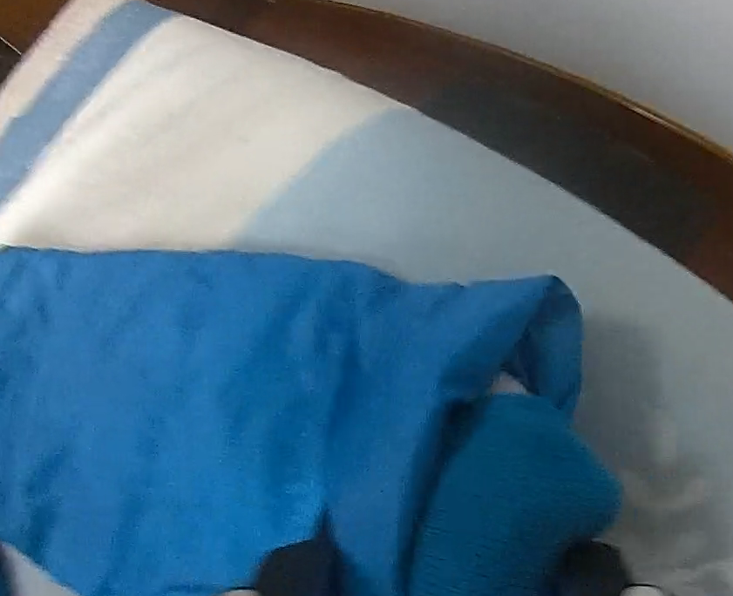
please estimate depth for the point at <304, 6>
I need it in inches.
60.5 inches.
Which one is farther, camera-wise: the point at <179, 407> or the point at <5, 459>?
The point at <5, 459>.
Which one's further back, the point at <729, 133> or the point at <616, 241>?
The point at <729, 133>.
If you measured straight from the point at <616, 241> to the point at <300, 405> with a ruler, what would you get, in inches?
3.7 inches.
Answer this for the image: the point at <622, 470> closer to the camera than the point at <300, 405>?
Yes.
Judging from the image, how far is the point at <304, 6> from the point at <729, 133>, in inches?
53.3 inches.
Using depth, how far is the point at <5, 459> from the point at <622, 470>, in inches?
10.0 inches.
